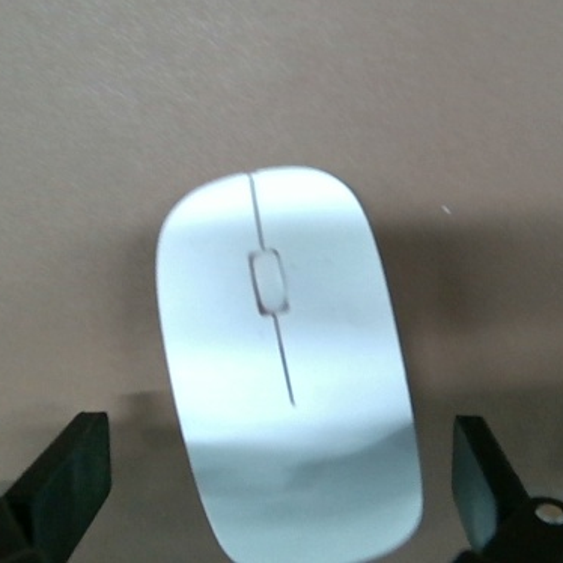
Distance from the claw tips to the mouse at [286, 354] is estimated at 3 cm.
